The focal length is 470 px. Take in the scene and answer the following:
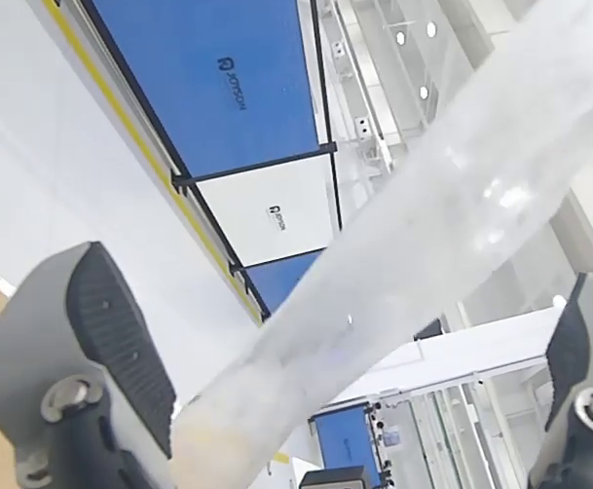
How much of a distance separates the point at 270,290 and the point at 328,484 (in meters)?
4.64

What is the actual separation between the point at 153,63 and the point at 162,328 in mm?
1388

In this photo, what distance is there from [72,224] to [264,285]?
10.292 feet

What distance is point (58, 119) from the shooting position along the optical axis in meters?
1.94

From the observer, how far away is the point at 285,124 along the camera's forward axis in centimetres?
300.5

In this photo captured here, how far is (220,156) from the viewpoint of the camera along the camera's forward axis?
3.17 m

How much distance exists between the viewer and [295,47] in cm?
252.6

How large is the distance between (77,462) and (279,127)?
3061mm

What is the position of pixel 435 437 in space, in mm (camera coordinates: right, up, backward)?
(2525, -3522, -8133)

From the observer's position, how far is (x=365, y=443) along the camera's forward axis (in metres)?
7.44

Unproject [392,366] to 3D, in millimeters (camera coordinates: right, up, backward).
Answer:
(1520, -1921, -7155)

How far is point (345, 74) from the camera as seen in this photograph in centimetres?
867.2

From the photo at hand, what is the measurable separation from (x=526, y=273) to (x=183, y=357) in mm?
7164

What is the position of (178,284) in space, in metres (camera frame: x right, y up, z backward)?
(-0.734, -0.255, -3.004)

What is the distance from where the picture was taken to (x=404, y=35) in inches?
359.35

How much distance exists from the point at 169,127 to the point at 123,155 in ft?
1.47

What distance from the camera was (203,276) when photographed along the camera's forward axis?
3.62 meters

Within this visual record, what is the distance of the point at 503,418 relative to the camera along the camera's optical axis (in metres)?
8.03
